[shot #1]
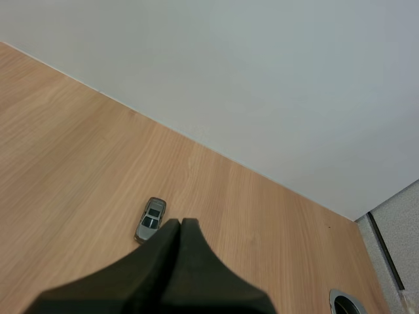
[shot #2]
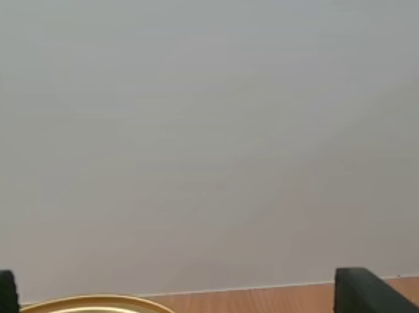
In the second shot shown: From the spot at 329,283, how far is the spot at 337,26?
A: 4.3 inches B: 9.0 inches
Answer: B: 9.0 inches
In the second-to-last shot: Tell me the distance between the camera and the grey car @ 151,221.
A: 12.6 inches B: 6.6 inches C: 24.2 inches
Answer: A: 12.6 inches
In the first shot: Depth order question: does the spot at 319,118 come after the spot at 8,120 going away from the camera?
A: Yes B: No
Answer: A: Yes
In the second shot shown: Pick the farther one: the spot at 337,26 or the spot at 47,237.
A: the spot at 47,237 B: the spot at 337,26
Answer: A: the spot at 47,237
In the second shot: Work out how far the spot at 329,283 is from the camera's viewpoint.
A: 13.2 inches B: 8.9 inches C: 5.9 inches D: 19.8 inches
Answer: D: 19.8 inches
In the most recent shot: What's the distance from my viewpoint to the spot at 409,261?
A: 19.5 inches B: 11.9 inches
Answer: A: 19.5 inches
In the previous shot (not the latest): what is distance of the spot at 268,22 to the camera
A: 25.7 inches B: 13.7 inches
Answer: B: 13.7 inches
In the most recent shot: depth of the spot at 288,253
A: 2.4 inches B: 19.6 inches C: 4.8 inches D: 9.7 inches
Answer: B: 19.6 inches
